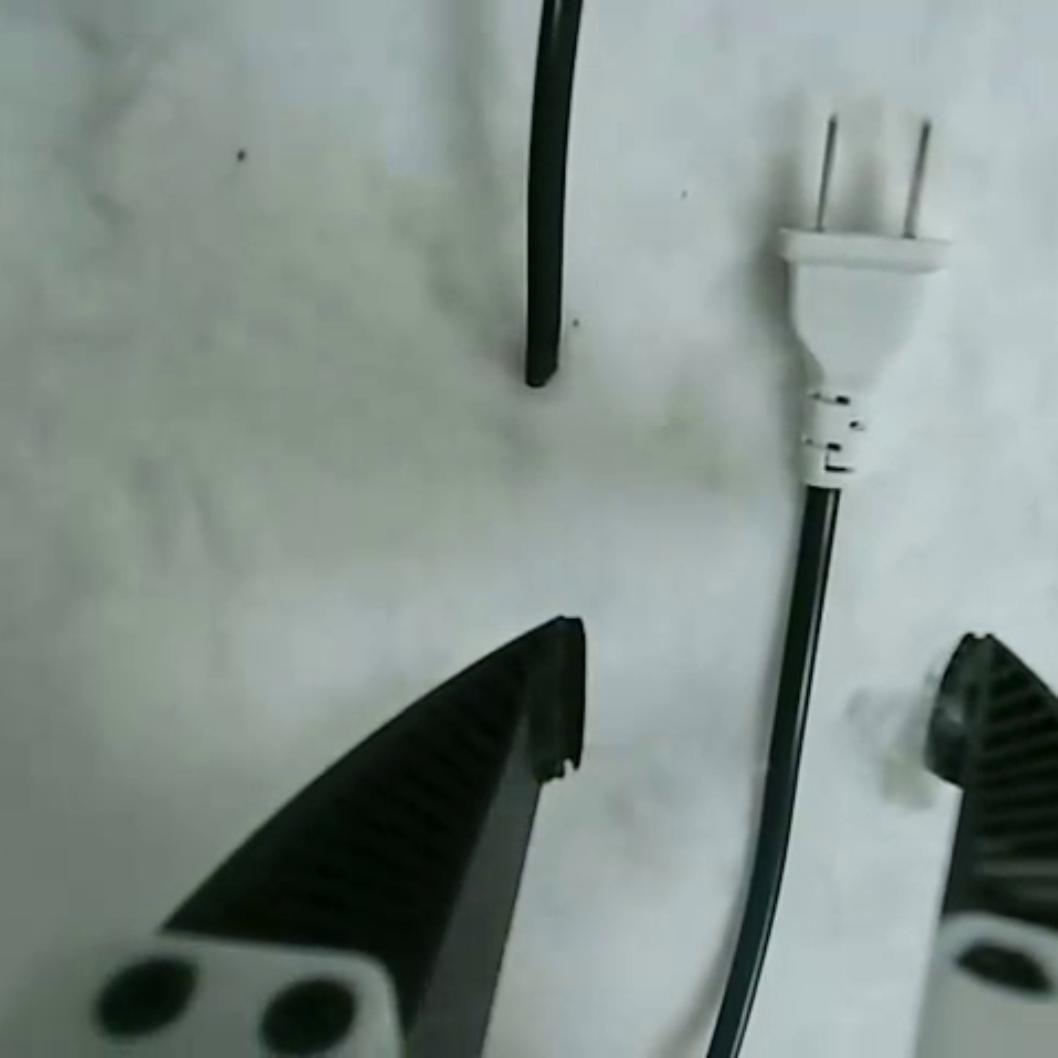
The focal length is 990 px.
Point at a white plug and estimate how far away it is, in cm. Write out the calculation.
Position in the image: (858, 283)
Endpoints: (792, 272), (916, 323)
Apparent size = √((916 − 792)² + (323 − 272)²) = 134 px
True size ≈ 2.1 cm
Distance = focal length × true size ÷ apparent size = 990 × 2.1 ÷ 134 = 15.5 cm
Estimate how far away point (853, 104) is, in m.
0.148
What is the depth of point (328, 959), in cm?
7.6
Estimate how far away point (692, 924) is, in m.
0.176
